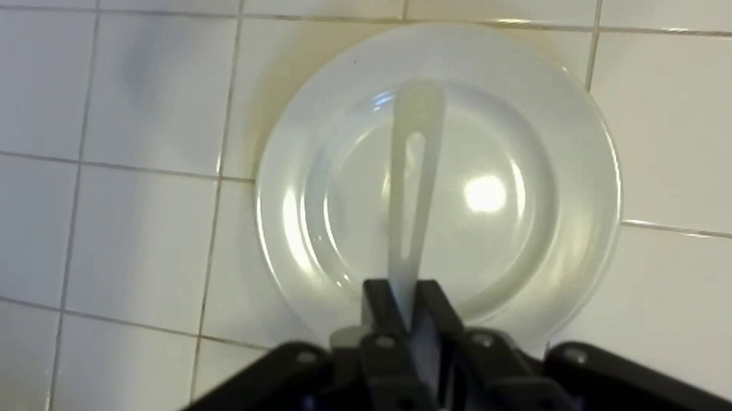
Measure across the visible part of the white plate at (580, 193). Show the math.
Real size ≈ 21.6 cm
Edges: (256, 172), (620, 198)
Size in pixels = sqrt((620 - 256)^2 + (198 - 172)^2) = 365 px
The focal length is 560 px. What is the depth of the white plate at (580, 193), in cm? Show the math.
Depth = focal length * real size / size in pixels = 560 * 21.6 / 365 = 33.1 cm
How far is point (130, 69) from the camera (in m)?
0.405
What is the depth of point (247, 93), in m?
0.384
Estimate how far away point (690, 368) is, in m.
0.318
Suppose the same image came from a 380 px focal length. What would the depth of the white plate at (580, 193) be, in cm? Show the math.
Depth = focal length * real size / size in pixels = 380 * 21.6 / 365 = 22.5 cm
